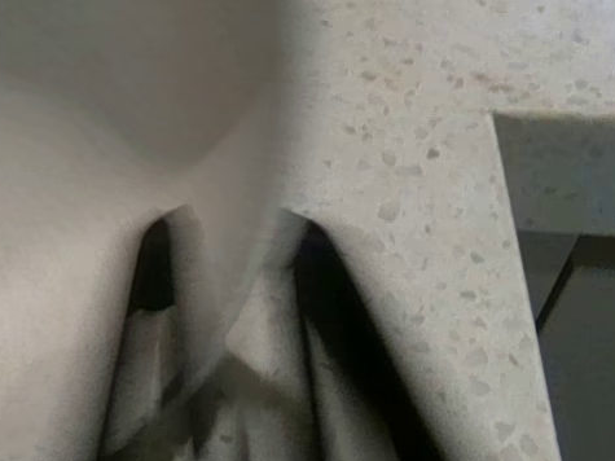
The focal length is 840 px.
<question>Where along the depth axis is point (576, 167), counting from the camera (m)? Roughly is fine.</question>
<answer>Estimated at 0.22 meters.</answer>
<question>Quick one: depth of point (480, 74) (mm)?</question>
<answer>I'd estimate 214 millimeters.</answer>
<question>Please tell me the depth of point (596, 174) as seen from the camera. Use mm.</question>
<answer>221 millimeters or so.</answer>
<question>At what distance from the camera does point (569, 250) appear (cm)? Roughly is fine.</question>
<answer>About 26 centimeters from the camera.</answer>
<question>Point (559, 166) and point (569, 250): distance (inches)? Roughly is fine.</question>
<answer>Just about 2 inches.</answer>
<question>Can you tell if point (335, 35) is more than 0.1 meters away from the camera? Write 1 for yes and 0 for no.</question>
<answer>1</answer>
